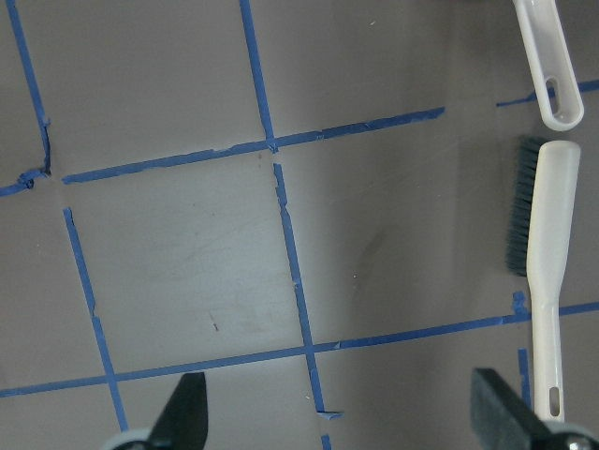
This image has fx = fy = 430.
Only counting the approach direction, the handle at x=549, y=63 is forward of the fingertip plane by 226mm.
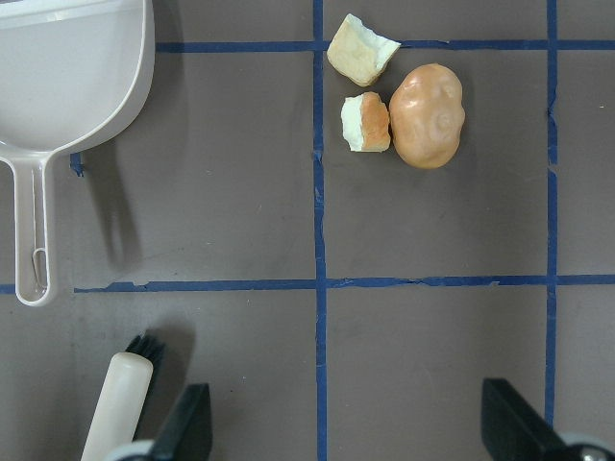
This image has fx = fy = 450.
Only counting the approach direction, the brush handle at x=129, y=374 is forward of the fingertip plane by 251mm.
